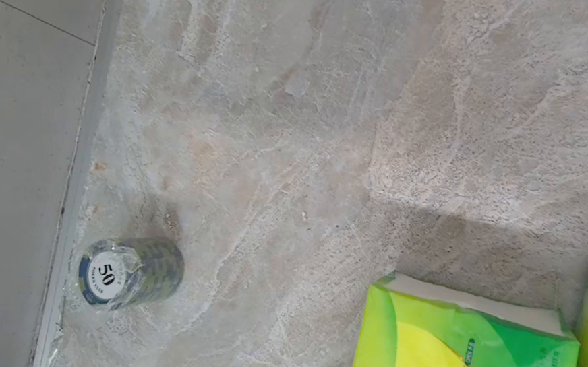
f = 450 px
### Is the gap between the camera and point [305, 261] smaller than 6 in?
no

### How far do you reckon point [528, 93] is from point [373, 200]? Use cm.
10.7

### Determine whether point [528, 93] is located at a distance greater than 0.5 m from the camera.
no

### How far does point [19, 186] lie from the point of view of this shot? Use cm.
38.6

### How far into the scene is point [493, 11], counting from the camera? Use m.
0.247

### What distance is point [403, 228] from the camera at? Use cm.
25.8

